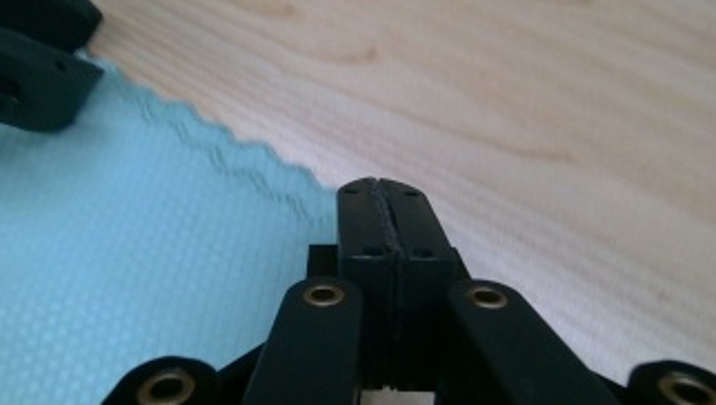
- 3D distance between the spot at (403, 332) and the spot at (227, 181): 7 cm
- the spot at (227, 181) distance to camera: 13 cm
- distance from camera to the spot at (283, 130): 14 cm
